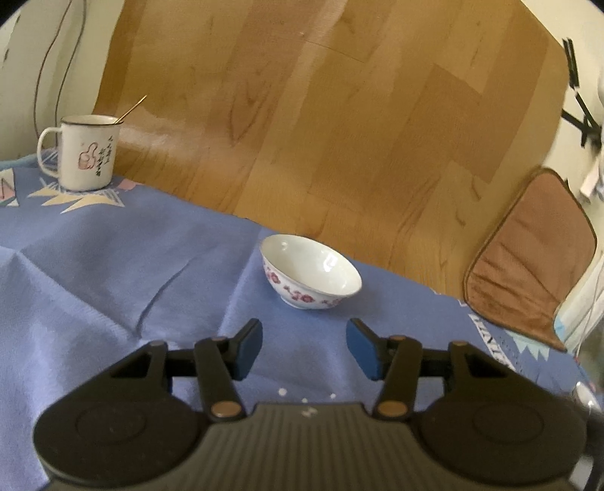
<question>Camera distance of point 128,243 in m?</question>
<answer>The range from the camera to point 128,243 is 0.214 m.</answer>
<question>Camera distance of point 484,175 in m?</question>
<answer>The range from the camera to point 484,175 is 0.378 m.</answer>
<question>Camera distance of point 489,427 in m?</question>
<answer>The range from the camera to point 489,427 is 0.044 m.</answer>
<question>Camera distance of point 281,362 in m?</question>
<answer>The range from the camera to point 281,362 is 0.182 m.</answer>
<question>Camera distance of point 244,464 in m?</question>
<answer>The range from the camera to point 244,464 is 0.040 m.</answer>
<question>Camera distance of point 245,99 in m?</question>
<answer>The range from the camera to point 245,99 is 0.343 m.</answer>
